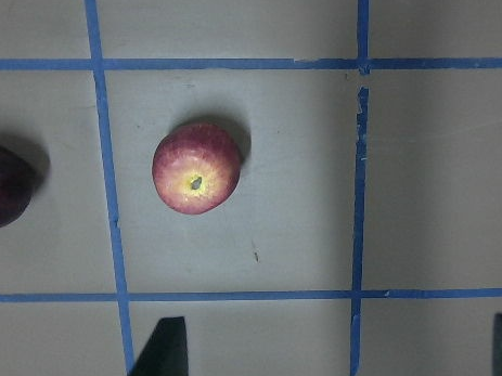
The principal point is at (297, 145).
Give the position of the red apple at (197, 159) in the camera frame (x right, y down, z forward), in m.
(-0.082, 0.012, 0.412)
